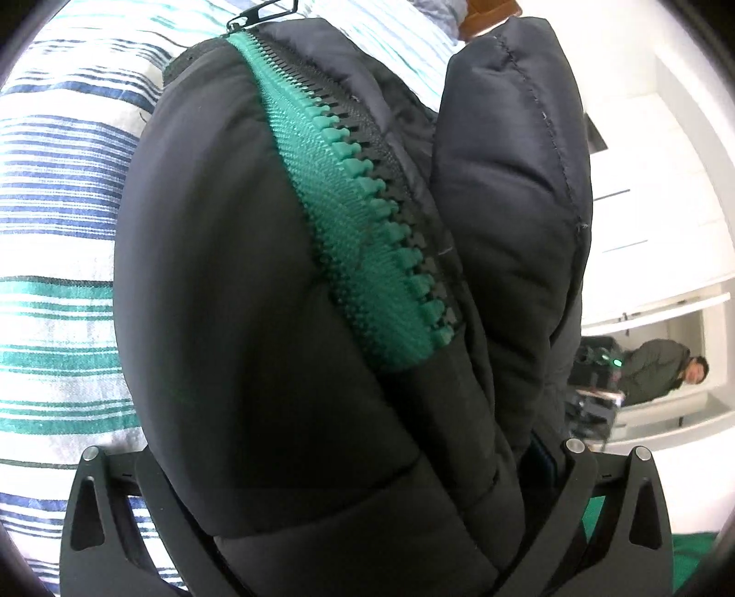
**Question:** i need the depth for the point at (598, 228)
Measure in centimetres. Round it.
**Answer:** Approximately 166 cm

**Question:** Estimate the camera's range to the point at (520, 435). Measure in centimetres. Round it.
**Answer:** Approximately 7 cm

**Question:** Determine the distance from the point at (598, 228) to the point at (520, 435). Measure in centimetres. Round it.
**Answer:** Approximately 252 cm

